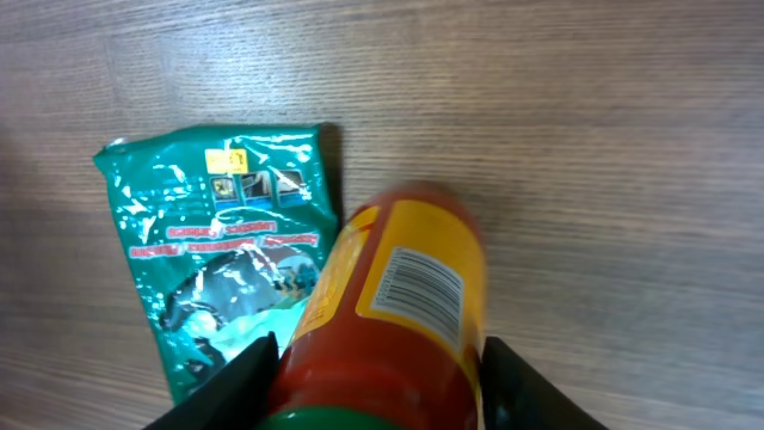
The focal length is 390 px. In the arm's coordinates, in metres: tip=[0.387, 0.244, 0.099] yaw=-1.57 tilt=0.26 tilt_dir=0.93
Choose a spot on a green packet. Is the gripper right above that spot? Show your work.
Green packet: at (227, 219)
Spot straight below the gripper: (425, 225)
Error right in the image: about -0.103 m
Error up in the image: about 0.000 m
Image right, in the arm's axes = (cos(yaw), sin(yaw)) = (cos(-1.57), sin(-1.57)) = (0.001, -1.000)
Image up, in the arm's axes = (-sin(yaw), cos(yaw)) = (1.000, 0.001)
Move = error right * image right + error up * image up = -0.103 * (0.001, -1.000) + 0.000 * (1.000, 0.001) = (0.000, 0.103) m
Goal = tip + move = (0.387, 0.244) + (0.000, 0.103) = (0.387, 0.347) m
Length of the move = sqrt(0.000^2 + 0.103^2) = 0.103 m
Lined up (within 0.02 m)? 0.103 >= 0.02, so no
